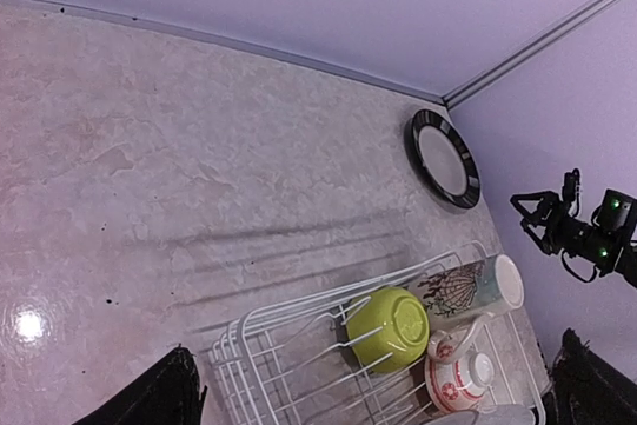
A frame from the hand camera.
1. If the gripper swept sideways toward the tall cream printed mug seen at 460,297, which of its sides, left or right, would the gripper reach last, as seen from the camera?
right
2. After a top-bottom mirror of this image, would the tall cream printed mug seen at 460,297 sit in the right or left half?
right
